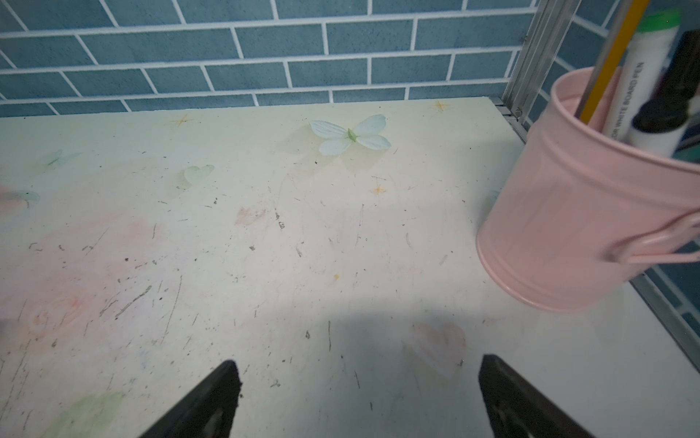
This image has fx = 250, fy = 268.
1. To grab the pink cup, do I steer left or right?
Right
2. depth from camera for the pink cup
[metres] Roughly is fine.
About 0.12 m
